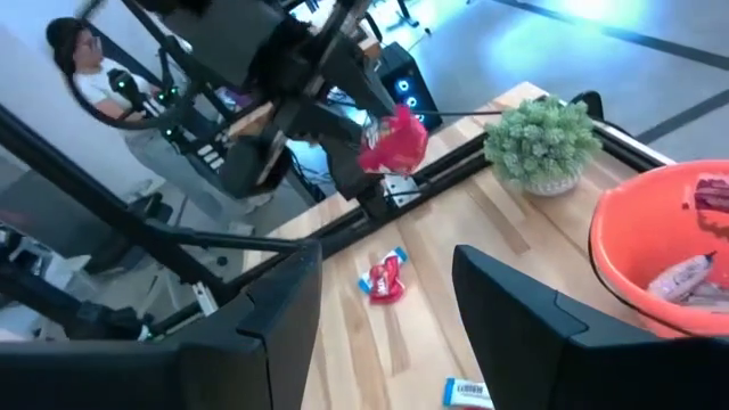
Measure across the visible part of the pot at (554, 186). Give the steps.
True span ≈ 6.7 cm
Edge pixels: (531, 192), (579, 180)
Apparent span = √((579 − 531)² + (192 − 180)²) = 49 px
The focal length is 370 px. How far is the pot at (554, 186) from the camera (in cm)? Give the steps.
Depth = focal length × true span ÷ apparent span = 370 × 6.7 ÷ 49 = 50.6 cm
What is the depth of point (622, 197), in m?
0.366
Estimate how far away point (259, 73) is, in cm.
23.4
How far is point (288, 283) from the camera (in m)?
0.080
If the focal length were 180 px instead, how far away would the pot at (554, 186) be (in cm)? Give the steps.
Depth = focal length × true span ÷ apparent span = 180 × 6.7 ÷ 49 = 24.6 cm
